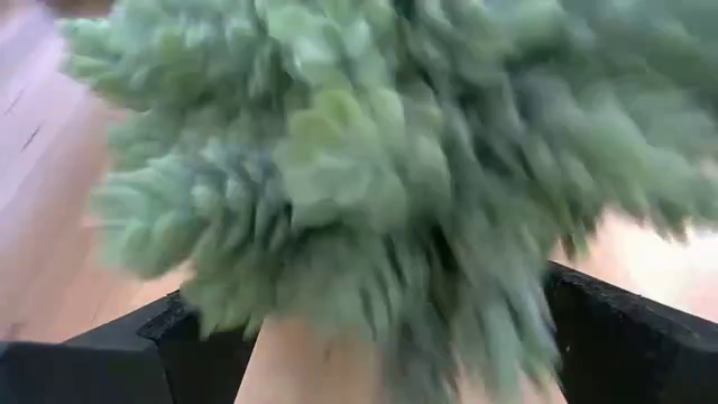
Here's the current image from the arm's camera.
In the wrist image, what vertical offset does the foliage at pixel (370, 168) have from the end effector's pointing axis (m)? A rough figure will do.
Up 0.04 m.

